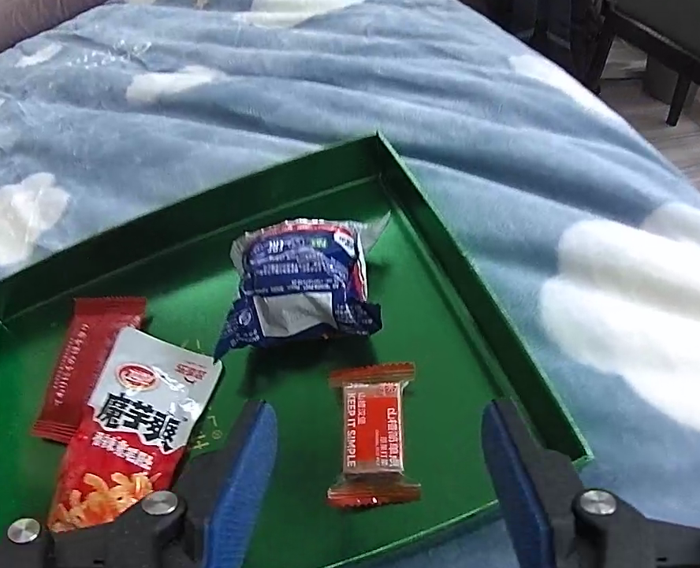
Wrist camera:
Query: Which is the far one, the spot at pixel <252, 108> or the spot at pixel <610, 94>?
Result: The spot at pixel <610, 94>
Query: Which one is deeper in the image, the spot at pixel <627, 404> or the spot at pixel <220, 98>?
Result: The spot at pixel <220, 98>
Query: Which one is closer up, the spot at pixel <479, 210> or the spot at pixel <634, 441>?
Result: The spot at pixel <634, 441>
Query: From where this photo was taken, how far away is the spot at pixel <80, 285>? No need to be exact.
Result: 0.28 metres
Query: what's the real distance the spot at pixel <627, 404> to the spot at pixel <252, 108>
No need to be exact.
Result: 0.34 metres
